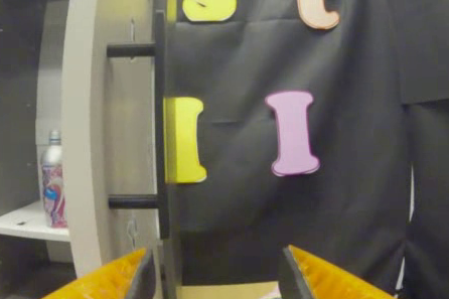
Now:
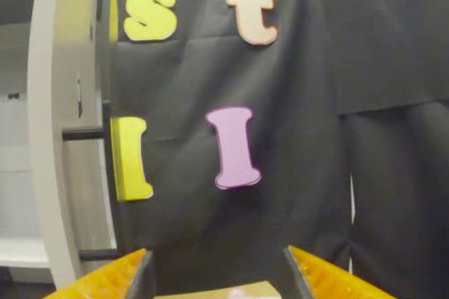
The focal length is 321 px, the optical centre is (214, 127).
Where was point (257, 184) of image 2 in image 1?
[315, 173]
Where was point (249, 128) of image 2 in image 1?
[309, 114]
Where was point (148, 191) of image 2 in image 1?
[201, 175]
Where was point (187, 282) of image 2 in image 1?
[234, 272]
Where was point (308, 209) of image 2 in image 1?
[367, 202]
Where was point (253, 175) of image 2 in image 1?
[311, 163]
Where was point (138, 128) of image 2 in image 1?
[194, 109]
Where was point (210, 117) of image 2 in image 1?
[270, 101]
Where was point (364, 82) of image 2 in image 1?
[428, 69]
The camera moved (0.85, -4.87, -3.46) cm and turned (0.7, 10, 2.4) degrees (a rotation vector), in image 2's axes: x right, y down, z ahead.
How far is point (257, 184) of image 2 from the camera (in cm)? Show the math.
Same point in image 1: (315, 173)
Lens distortion: too large to triangulate
Estimated depth ≈ 110.9 cm
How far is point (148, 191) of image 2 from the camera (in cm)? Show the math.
Same point in image 1: (201, 175)
Lens distortion: too large to triangulate
Estimated depth ≈ 104.0 cm
